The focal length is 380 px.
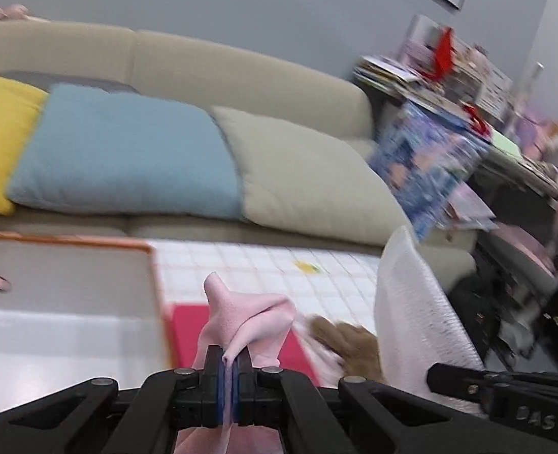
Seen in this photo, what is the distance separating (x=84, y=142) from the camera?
0.583m

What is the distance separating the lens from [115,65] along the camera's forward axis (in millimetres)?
1056

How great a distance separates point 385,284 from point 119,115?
63.8 centimetres

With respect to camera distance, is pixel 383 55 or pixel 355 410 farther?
pixel 383 55

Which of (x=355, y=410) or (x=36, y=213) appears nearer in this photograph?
(x=355, y=410)

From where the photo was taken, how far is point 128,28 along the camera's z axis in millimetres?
1161

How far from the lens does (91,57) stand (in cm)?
101.6

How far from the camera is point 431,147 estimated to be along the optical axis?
3.168 feet

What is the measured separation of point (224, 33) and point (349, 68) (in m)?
0.588

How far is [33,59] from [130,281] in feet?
3.274

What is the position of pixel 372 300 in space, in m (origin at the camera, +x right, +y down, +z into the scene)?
(0.171, 0.129, 0.662)

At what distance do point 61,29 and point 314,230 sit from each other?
1.023 m

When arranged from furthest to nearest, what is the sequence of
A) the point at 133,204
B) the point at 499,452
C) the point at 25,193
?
the point at 133,204, the point at 25,193, the point at 499,452

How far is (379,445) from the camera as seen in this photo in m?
0.068

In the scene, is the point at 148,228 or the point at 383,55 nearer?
the point at 148,228

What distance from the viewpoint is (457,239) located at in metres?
1.058

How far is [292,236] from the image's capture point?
2.534 ft

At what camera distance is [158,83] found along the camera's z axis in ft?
3.698

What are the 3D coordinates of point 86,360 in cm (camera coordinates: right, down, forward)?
(-20.8, 14.3, 35.5)

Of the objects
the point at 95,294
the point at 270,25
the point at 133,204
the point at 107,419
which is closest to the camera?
the point at 107,419

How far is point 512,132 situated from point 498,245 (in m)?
0.801

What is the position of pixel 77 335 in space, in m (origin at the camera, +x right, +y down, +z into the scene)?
(-0.228, 0.121, 0.376)

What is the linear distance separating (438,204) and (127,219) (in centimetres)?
76.6
